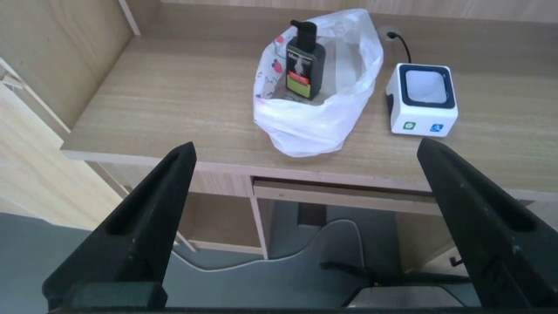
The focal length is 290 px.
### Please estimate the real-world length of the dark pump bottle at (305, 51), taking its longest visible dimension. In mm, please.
Around 129 millimetres.

